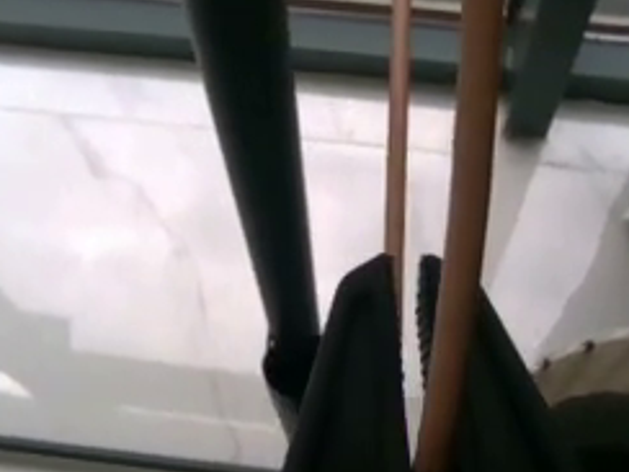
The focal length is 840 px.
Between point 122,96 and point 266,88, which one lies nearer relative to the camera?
point 266,88

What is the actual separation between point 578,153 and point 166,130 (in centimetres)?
61.5

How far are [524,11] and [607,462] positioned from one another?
61.0cm

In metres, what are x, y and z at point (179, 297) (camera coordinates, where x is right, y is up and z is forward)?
(-0.187, -0.088, 1.161)

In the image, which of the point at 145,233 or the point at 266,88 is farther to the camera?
the point at 145,233

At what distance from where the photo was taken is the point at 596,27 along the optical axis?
124.3cm

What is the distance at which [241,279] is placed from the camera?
3.830 ft

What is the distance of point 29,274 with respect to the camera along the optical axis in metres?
1.186

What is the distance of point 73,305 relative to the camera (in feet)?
3.819

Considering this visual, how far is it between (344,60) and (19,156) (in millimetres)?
507

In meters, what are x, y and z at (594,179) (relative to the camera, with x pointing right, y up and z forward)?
(0.409, 0.081, 1.212)

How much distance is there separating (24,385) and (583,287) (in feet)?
2.551

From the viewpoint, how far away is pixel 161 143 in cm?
126.6

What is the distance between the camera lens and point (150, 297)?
3.815 ft

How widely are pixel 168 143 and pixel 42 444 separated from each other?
1.559 feet

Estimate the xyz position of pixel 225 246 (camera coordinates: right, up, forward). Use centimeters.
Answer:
(-12.5, -1.7, 119.2)

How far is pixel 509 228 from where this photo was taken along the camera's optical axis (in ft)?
3.889

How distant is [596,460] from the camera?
89.1 centimetres

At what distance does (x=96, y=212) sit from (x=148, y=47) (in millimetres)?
277

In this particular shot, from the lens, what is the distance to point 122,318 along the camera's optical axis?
1.152 m
